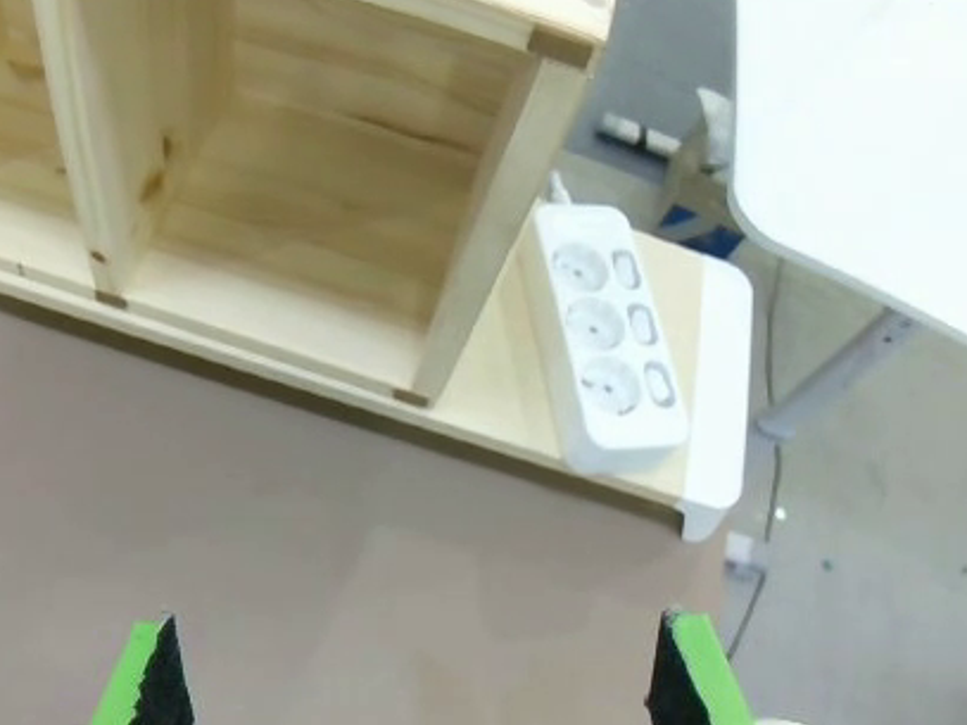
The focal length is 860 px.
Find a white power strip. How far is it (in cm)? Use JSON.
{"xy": [616, 393], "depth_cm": 49.7}
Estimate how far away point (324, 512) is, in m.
0.529
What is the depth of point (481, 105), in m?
0.533
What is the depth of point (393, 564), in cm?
52.1
